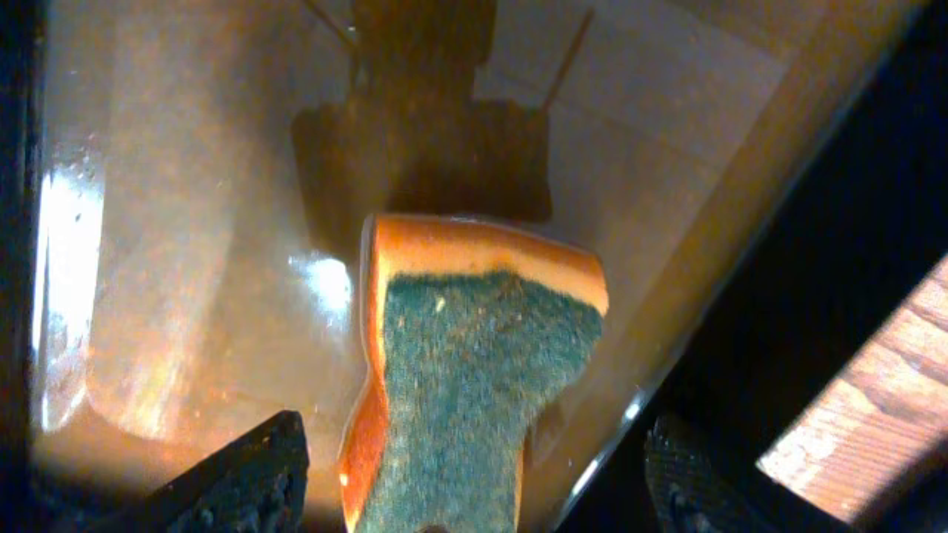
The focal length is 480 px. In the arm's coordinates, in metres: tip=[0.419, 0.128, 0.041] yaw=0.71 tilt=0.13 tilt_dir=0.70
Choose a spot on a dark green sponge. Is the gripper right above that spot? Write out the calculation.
Dark green sponge: at (492, 338)
Where the gripper would land: (464, 387)
Offset right in the image ~ 0.006 m
Offset up in the image ~ 0.013 m
Image right, in the arm's axes = (cos(yaw), sin(yaw)) = (cos(0.71), sin(0.71)) = (0.758, 0.652)
Image up, in the arm's axes = (-sin(yaw), cos(yaw)) = (-0.652, 0.758)
Move = offset right * image right + offset up * image up = 0.006 * (0.758, 0.652) + 0.013 * (-0.652, 0.758) = (-0.004, 0.014) m
Goal = tip + move = (0.419, 0.128) + (-0.004, 0.014) = (0.415, 0.142) m
Distance to move = sqrt((-0.004)**2 + 0.014**2) = 0.015 m
Lined up (within 0.02 m)? 0.015 < 0.02, so yes
